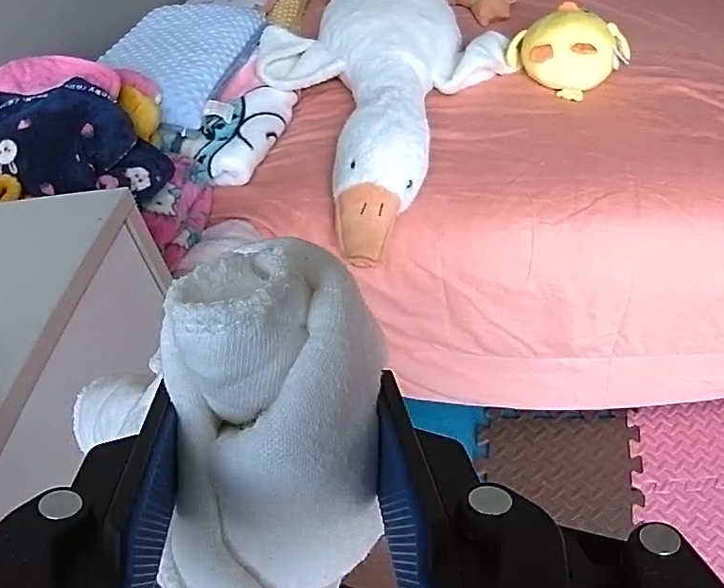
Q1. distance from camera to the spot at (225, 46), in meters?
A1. 0.981 m.

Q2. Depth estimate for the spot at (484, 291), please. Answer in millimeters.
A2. 825 mm.

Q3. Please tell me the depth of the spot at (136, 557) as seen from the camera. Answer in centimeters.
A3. 7.2 cm.

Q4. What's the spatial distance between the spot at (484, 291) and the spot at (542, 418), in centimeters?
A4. 35.8 cm.

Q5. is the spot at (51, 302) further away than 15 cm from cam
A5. Yes.

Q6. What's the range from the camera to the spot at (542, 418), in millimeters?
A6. 1039 mm.

